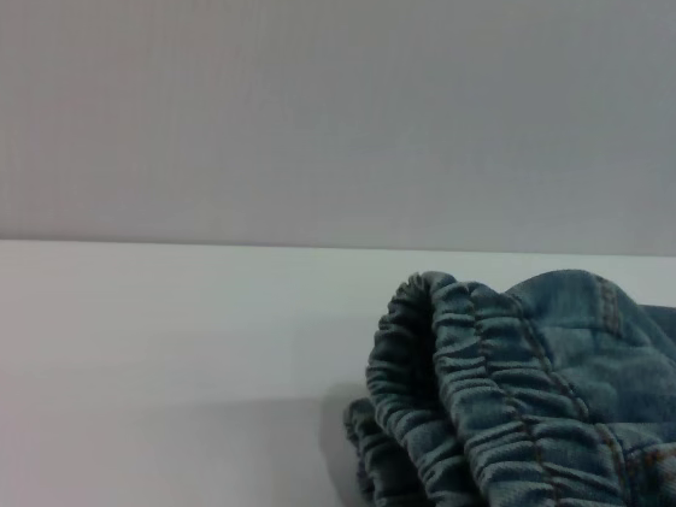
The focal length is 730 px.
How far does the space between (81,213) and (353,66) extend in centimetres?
14.1

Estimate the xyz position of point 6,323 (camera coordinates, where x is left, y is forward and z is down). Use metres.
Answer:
(0.128, 0.286, 0.027)

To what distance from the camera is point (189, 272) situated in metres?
0.35

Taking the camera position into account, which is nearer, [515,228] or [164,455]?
[164,455]

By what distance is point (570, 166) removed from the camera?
406 mm

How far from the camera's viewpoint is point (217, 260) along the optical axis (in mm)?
360

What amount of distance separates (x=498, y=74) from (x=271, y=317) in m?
0.16

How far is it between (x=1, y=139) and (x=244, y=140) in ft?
0.33

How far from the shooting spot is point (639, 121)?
403mm

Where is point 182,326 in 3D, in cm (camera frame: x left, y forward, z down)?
(6.5, 30.9, 3.1)

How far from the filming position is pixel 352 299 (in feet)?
1.17

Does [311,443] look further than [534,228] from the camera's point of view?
No

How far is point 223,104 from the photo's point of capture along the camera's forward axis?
32.6 cm

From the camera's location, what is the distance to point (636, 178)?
16.84 inches

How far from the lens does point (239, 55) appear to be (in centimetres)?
31.5

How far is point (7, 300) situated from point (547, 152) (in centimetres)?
27.4

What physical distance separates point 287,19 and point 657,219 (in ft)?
0.89

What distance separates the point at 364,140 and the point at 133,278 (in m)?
0.13

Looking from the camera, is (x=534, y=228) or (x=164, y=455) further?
(x=534, y=228)

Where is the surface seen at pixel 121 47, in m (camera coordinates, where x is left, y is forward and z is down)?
(0.087, 0.300, -0.083)

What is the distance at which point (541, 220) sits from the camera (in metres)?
0.42
